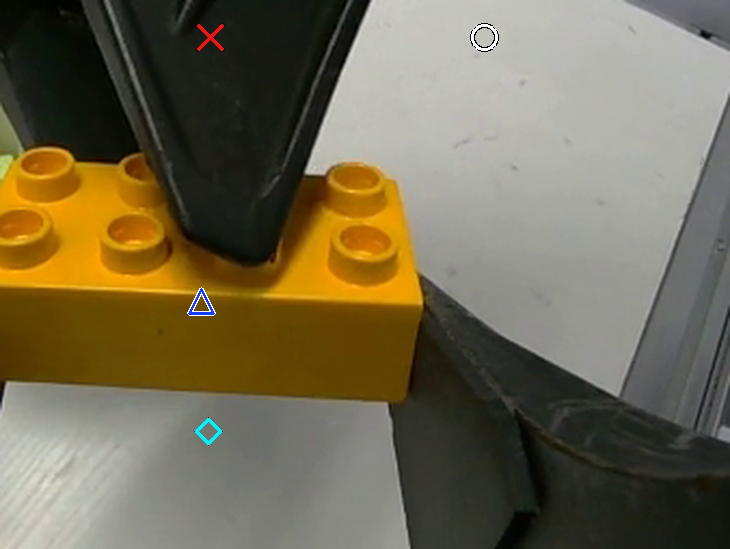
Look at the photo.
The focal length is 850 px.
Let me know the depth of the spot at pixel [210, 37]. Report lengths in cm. In camera coordinates, the spot at pixel [210, 37] has a depth of 11.8 cm.
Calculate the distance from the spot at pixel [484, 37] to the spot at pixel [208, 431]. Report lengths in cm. The distance of the spot at pixel [484, 37] from the spot at pixel [208, 431] is about 36.6 cm.
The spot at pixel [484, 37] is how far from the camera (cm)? The spot at pixel [484, 37] has a depth from the camera of 62.4 cm.
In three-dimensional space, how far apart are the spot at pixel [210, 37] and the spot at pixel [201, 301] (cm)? From the spot at pixel [210, 37] to the spot at pixel [201, 301] it is 3.8 cm.
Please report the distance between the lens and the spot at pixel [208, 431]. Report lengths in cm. The camera's distance to the spot at pixel [208, 431] comes out to 40.7 cm.
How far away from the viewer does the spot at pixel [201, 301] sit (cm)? From the lens, the spot at pixel [201, 301] is about 11.2 cm away.
